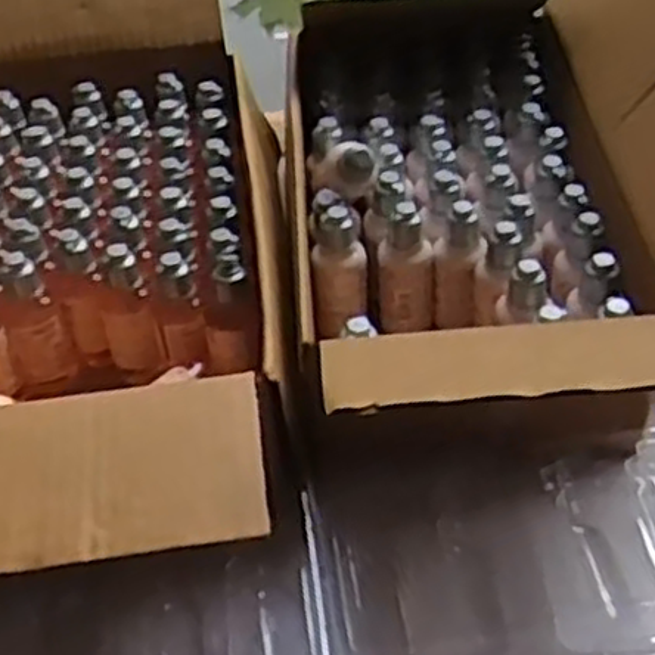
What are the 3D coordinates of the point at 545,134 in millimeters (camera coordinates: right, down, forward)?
(125, -110, 578)

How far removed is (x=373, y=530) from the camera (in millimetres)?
455

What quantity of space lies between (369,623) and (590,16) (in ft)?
1.217

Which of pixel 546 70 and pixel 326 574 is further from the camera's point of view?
pixel 546 70

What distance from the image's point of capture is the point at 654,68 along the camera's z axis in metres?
0.516

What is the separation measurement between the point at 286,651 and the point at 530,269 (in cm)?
21.0

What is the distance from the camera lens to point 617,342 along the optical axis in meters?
0.401

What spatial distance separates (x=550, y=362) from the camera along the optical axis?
1.285ft

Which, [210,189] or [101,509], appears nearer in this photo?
[101,509]

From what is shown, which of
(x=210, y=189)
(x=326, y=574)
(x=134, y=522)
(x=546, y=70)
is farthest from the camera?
(x=546, y=70)

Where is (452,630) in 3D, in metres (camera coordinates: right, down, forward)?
(0.053, 0.129, 0.423)

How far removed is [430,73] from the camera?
643 mm

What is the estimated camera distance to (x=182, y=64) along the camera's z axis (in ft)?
2.118

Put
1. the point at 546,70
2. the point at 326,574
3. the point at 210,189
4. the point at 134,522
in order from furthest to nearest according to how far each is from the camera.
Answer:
the point at 546,70 → the point at 210,189 → the point at 326,574 → the point at 134,522

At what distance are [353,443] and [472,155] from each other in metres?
0.211

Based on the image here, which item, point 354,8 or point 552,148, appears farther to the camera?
point 354,8

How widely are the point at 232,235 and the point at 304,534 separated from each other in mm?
160

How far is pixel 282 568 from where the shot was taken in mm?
446

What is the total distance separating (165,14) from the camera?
0.647m

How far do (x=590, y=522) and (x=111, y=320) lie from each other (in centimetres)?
26.4

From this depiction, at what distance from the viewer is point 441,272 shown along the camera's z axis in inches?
21.38

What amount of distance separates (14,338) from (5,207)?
86mm

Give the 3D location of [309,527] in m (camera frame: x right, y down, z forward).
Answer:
(-0.008, 0.091, 0.457)
